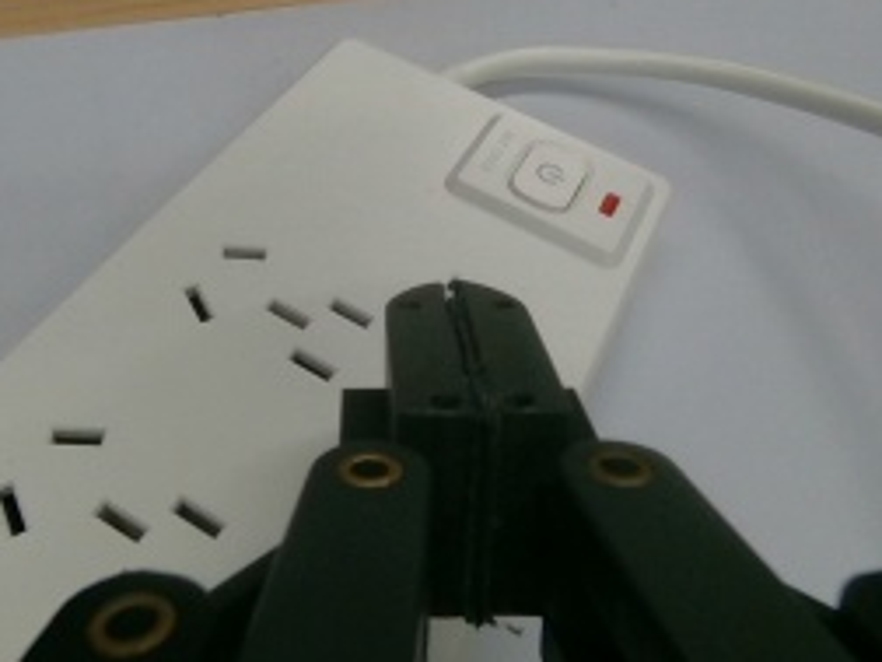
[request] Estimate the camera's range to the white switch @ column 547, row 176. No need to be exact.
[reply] 16 centimeters.
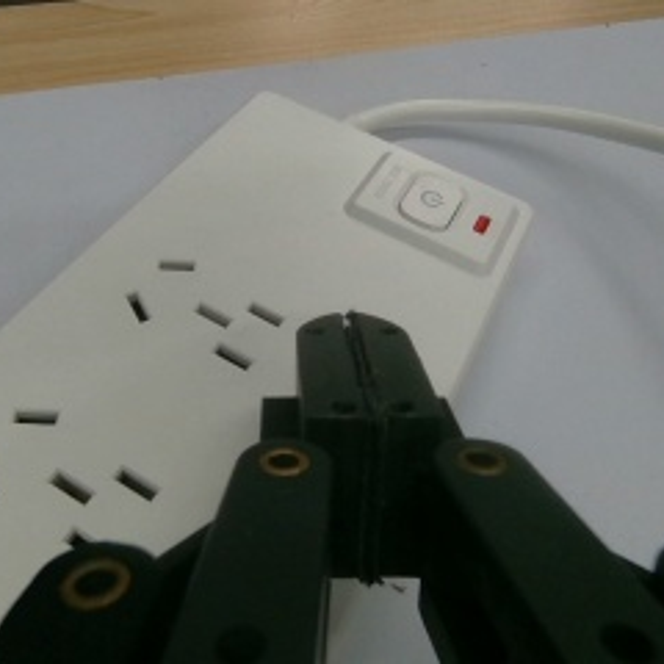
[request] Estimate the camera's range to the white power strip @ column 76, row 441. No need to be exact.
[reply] 11 centimeters.
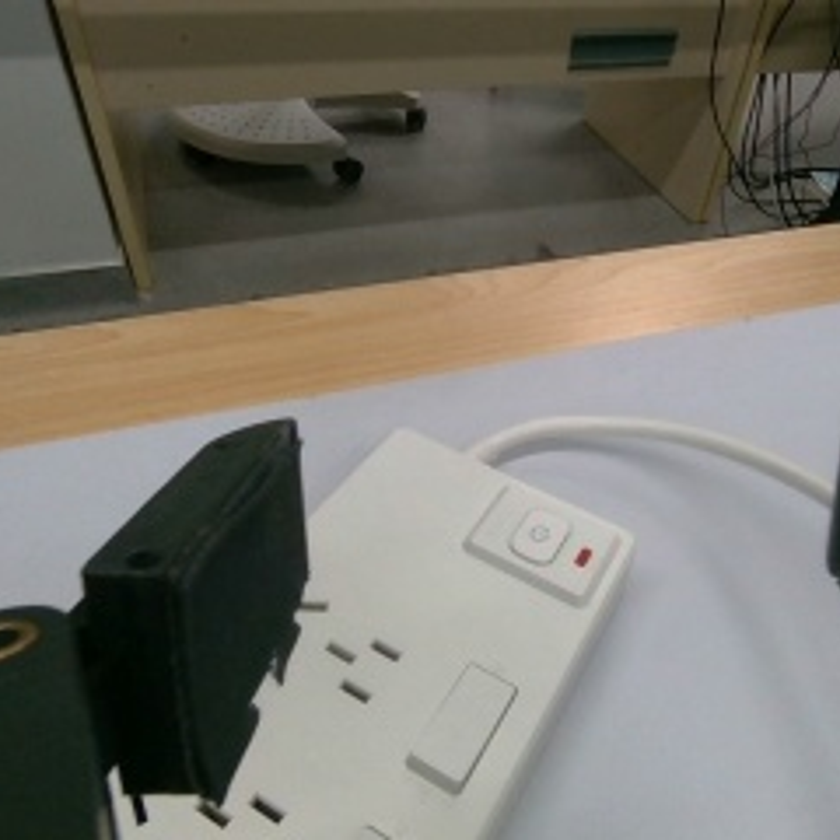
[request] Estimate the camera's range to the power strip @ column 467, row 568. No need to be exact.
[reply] 21 centimeters.
